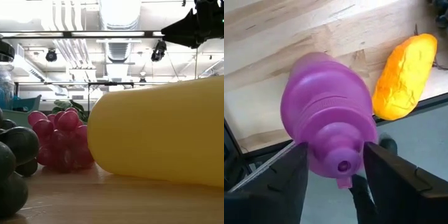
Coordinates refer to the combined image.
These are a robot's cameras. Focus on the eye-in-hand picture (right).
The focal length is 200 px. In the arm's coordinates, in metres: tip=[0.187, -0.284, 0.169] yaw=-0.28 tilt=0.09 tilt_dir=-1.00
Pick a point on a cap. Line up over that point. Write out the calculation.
Cap: at (333, 152)
Where the gripper would land: (337, 149)
Offset right in the image ~ -0.004 m
Offset up in the image ~ 0.004 m
Image right, in the arm's axes = (cos(yaw), sin(yaw)) = (cos(-0.28), sin(-0.28)) = (0.961, -0.276)
Image up, in the arm's axes = (-sin(yaw), cos(yaw)) = (0.276, 0.961)
Move = offset right * image right + offset up * image up = -0.004 * (0.961, -0.276) + 0.004 * (0.276, 0.961) = (-0.003, 0.005) m
New position = tip + move = (0.187, -0.284) + (-0.003, 0.005) = (0.184, -0.279) m
Distance to move = sqrt((-0.003)**2 + 0.005**2) = 0.006 m
Lined up before the move (within 0.02 m)? 0.006 < 0.02, so yes
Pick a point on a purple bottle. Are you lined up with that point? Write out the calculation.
Purple bottle: at (327, 115)
Where the gripper would land: (337, 149)
Offset right in the image ~ -0.006 m
Offset up in the image ~ 0.018 m
Image right, in the arm's axes = (cos(yaw), sin(yaw)) = (cos(-0.28), sin(-0.28)) = (0.961, -0.276)
Image up, in the arm's axes = (-sin(yaw), cos(yaw)) = (0.276, 0.961)
Move = offset right * image right + offset up * image up = -0.006 * (0.961, -0.276) + 0.018 * (0.276, 0.961) = (-0.001, 0.019) m
New position = tip + move = (0.187, -0.284) + (-0.001, 0.019) = (0.186, -0.265) m
Distance to move = sqrt((-0.001)**2 + 0.019**2) = 0.019 m
Lined up (within 0.02 m)? 0.019 < 0.02, so yes
